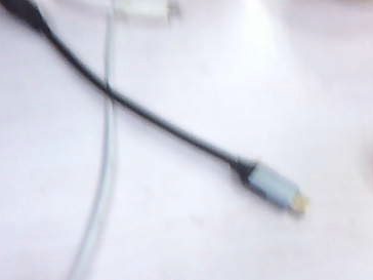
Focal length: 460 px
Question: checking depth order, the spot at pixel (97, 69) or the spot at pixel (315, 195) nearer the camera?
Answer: The spot at pixel (315, 195).

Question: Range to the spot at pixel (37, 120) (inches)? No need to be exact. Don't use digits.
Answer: Nine inches.

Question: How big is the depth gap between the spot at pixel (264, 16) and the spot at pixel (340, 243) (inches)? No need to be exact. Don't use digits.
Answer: Four inches.

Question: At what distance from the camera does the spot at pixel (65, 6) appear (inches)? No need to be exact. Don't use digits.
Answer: Eleven inches.

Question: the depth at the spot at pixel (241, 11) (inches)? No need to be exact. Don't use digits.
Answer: Eleven inches.

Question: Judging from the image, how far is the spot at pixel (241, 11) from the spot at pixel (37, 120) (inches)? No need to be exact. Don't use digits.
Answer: Five inches.

